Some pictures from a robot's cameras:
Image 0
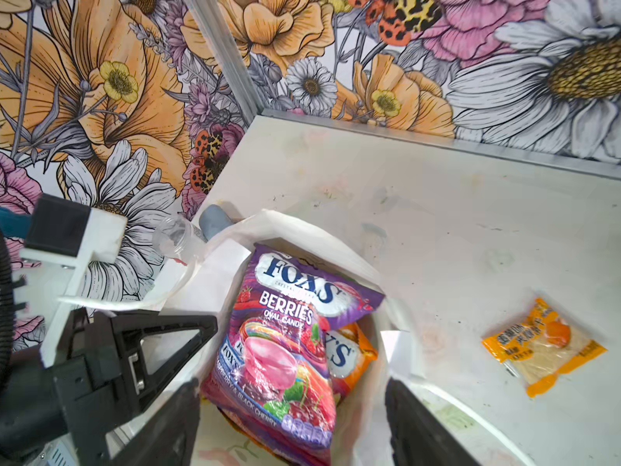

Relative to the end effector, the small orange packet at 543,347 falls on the right.
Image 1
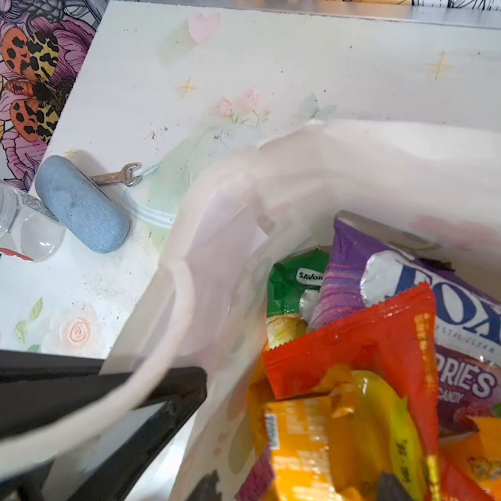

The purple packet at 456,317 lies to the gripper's right.
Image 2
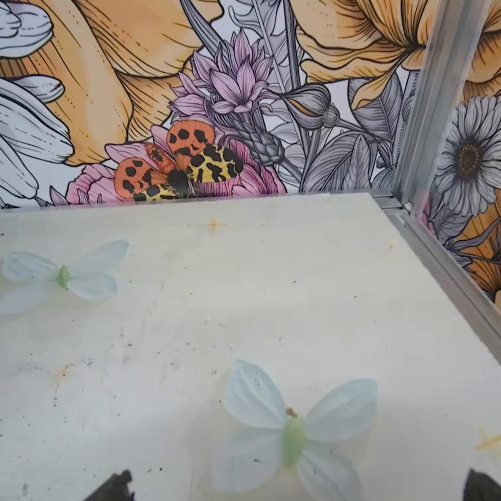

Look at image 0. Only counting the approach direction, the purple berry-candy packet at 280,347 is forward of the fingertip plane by four inches.
